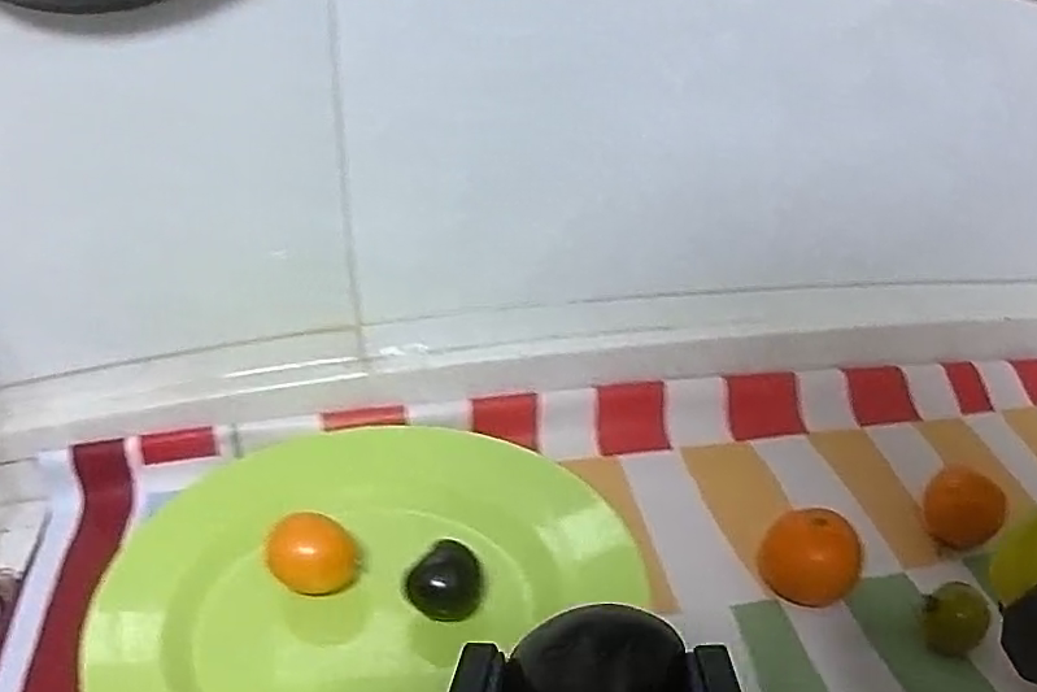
Suppose the camera faces due south. Is the dark green fruit at pixel (591, 687) on the west or east side of the small orange fruit at pixel (807, 558)?
(A) east
(B) west
=> A
To nest the dark green fruit at pixel (591, 687) onto the small orange fruit at pixel (807, 558), which horizontal direction must the dark green fruit at pixel (591, 687) move as the camera sees it: left or right?
(A) left
(B) right
=> B
